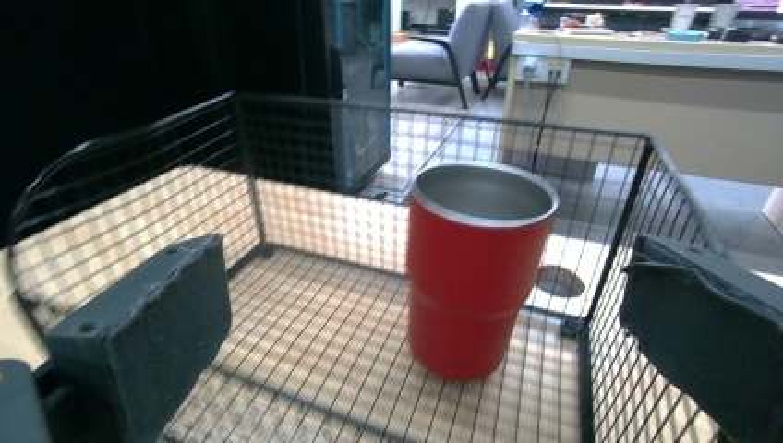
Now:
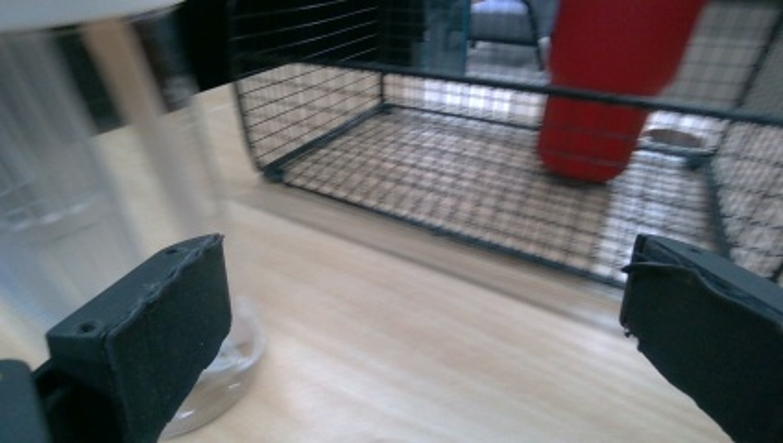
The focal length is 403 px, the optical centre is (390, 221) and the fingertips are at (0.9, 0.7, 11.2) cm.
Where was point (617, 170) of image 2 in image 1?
[492, 369]
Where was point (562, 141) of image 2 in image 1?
[430, 350]
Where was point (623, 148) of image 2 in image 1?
[492, 356]
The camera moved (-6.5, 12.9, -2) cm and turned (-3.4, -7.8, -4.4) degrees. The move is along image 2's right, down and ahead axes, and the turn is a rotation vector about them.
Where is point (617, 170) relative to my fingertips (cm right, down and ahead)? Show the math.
Match in image 1: (492, 369)
Lens distortion: small
With the camera's turn undone = (492, 369) rotated by (3.4, 7.8, 4.4) degrees = (539, 358)
Disparity in y = 358 − 170 = 188 px
Pixels from centre = 358 − 221 = 137 px
Depth = (focal length × move down − pixels from centre × move ahead) / disparity = (403 × 12.9 − 137 × (-2)) / 188 = (5198.7 − (-274)) / 188 = 5472.7 / 188 = 29.1 cm
Right of the camera = (x − centre x) × depth / focal length = (617 − 390) × 29.1 / 403 = 16.4 cm
Down from the camera = (y − centre y) × depth / focal length = (170 − 221) × 29.1 / 403 = -3.7 cm
Offset = (right, down, depth) − fingertips = (16.4, -3.7, 29.1) − (0.9, 0.7, 11.2) = (15.5, -4.4, 17.9) cm
Between the fingers? no
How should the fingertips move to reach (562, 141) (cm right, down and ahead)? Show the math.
Match in image 1: (430, 350)
Lens distortion: small
With the camera's turn undone = (430, 350) rotated by (3.4, 7.8, 4.4) degrees = (476, 331)
Disparity in y = 331 − 141 = 190 px
Pixels from centre = 331 − 221 = 110 px
Depth = (focal length × move down − pixels from centre × move ahead) / disparity = (403 × 12.9 − 110 × (-2)) / 190 = (5198.7 − (-220)) / 190 = 5418.7 / 190 = 28.5 cm
Right of the camera = (x − centre x) × depth / focal length = (562 − 390) × 28.5 / 403 = 12.2 cm
Down from the camera = (y − centre y) × depth / focal length = (141 − 221) × 28.5 / 403 = -5.7 cm
Offset = (right, down, depth) − fingertips = (12.2, -5.7, 28.5) − (0.9, 0.7, 11.2) = (11.3, -6.4, 17.3) cm
Between the fingers? no
